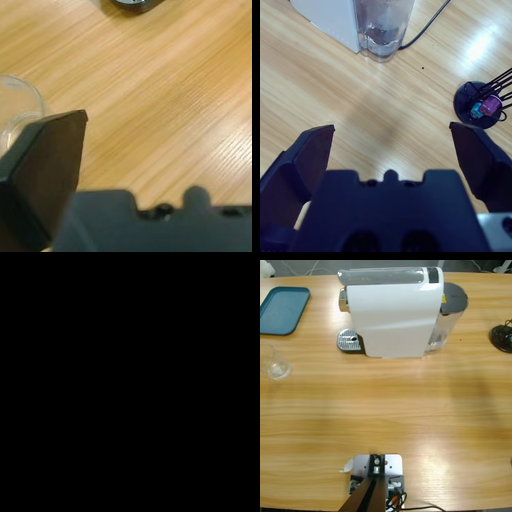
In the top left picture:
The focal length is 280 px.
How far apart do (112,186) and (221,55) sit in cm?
21.2

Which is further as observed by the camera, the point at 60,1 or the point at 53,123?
the point at 60,1

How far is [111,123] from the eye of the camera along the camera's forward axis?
32.5 centimetres

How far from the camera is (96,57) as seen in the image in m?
0.35

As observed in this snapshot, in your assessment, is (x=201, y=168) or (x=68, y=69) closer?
(x=201, y=168)

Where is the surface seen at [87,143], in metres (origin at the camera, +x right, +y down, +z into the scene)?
(-0.041, 0.020, 0.321)

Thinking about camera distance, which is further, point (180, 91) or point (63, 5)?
point (63, 5)

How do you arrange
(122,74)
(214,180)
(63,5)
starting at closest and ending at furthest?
(214,180) < (122,74) < (63,5)

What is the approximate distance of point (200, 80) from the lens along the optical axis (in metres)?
0.33

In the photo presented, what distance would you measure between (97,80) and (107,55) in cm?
3.6

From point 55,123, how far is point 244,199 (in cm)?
25.3

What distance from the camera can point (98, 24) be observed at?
1.202ft

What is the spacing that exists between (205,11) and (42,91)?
23.2cm

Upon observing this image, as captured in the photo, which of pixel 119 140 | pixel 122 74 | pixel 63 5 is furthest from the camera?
pixel 63 5

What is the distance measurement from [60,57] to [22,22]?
6.5 centimetres

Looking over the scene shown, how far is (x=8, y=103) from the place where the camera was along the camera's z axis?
1.115 ft

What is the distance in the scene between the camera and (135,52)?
352mm

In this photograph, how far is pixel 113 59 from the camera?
35.0 centimetres

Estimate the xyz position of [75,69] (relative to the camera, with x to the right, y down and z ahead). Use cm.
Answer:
(-5.7, -6.7, 34.9)

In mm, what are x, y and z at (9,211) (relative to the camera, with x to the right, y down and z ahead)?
(-31, 23, 84)

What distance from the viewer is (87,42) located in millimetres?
360

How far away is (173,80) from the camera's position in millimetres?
336

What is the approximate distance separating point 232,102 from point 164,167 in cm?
11.6
